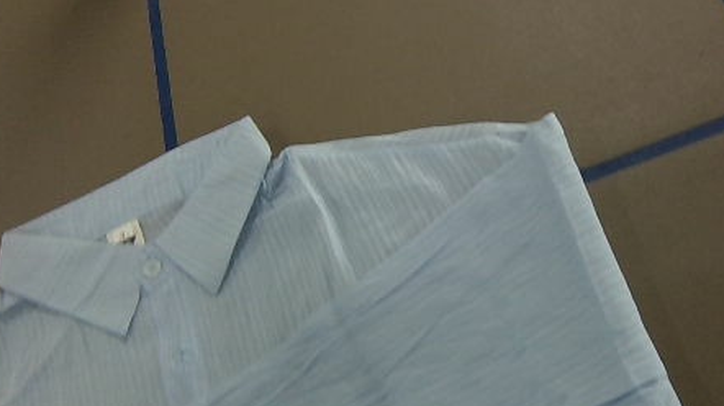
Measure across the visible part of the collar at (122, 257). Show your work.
True size ≈ 17.4 cm
Edge pixels: (34, 302), (258, 190)
Apparent size = √((258 − 34)² + (302 − 190)²) = 250 px
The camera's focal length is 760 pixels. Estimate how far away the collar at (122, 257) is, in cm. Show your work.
Distance = focal length × true size / apparent size = 760 × 17.4 / 250 = 52.9 cm
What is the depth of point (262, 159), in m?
0.527
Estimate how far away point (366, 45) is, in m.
0.552
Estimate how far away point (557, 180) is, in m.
0.457
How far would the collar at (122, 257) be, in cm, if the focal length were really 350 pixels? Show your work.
Distance = focal length × true size / apparent size = 350 × 17.4 / 250 = 24.4 cm
